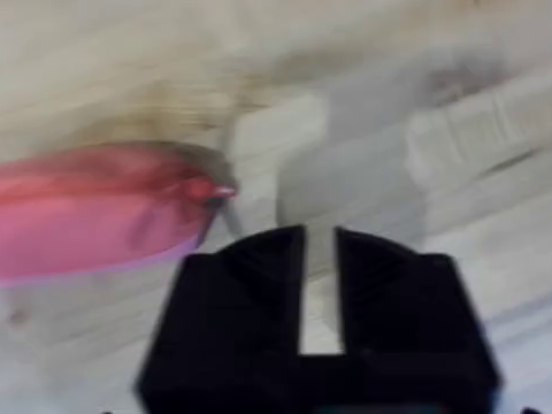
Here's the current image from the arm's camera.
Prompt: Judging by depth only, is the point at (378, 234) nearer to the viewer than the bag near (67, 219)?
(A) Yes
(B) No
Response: (B)

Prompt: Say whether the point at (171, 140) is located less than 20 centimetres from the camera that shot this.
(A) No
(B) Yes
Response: (A)

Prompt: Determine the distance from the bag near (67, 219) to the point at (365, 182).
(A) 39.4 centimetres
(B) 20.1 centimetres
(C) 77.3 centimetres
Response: (B)

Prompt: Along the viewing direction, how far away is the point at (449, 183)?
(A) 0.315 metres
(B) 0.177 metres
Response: (A)

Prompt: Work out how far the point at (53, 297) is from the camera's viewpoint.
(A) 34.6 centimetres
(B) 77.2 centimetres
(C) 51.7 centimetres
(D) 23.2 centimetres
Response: (A)

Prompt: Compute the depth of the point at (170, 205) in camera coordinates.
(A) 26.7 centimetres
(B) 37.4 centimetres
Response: (A)

